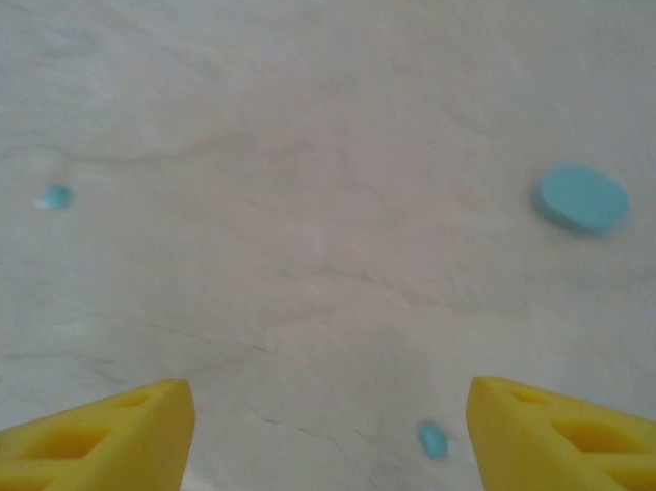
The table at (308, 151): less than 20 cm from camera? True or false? false
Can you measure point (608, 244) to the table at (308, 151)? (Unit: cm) about 24 cm
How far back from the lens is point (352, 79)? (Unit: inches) about 14 in
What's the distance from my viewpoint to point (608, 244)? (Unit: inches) about 12 in
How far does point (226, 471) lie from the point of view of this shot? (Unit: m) about 0.30 m
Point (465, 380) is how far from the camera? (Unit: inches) about 12 in
